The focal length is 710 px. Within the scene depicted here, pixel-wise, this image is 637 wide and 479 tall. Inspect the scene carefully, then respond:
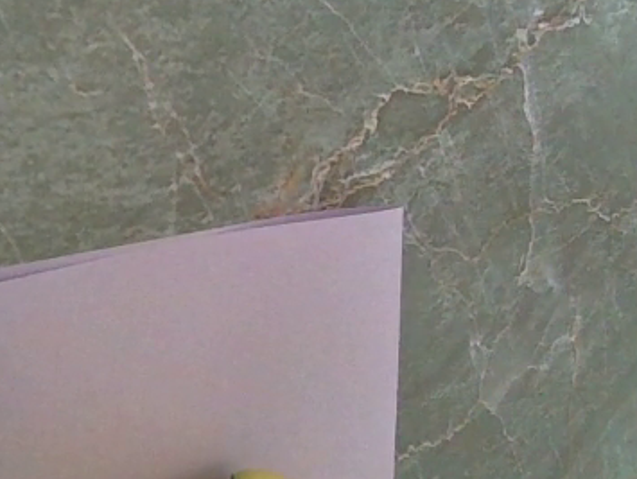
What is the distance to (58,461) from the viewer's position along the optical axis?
0.244ft

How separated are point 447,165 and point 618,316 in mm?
74

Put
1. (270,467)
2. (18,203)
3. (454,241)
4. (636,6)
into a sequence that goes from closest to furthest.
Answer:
(18,203), (270,467), (454,241), (636,6)

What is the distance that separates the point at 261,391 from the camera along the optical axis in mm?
93

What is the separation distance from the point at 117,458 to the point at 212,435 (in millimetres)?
13

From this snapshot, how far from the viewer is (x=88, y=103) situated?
0.236ft

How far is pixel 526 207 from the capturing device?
0.440 ft

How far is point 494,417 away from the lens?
137mm

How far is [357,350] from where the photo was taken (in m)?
0.10

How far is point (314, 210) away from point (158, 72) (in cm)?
3.0

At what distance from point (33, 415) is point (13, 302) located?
0.01m

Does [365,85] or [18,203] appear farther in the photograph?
[365,85]

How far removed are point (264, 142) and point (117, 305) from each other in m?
0.03

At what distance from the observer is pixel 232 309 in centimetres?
8.8

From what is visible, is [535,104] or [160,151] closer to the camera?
[160,151]

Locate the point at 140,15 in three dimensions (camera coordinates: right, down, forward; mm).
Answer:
(-19, -24, 75)

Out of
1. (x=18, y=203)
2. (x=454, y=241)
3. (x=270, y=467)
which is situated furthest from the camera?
(x=454, y=241)

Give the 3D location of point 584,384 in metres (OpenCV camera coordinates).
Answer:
(0.056, 0.031, 0.160)

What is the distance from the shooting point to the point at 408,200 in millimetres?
111

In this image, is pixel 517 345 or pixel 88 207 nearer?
pixel 88 207

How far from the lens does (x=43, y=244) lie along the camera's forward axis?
0.231ft

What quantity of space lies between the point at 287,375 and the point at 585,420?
0.307ft

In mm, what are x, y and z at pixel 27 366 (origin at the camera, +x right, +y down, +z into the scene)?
(-30, 13, 70)
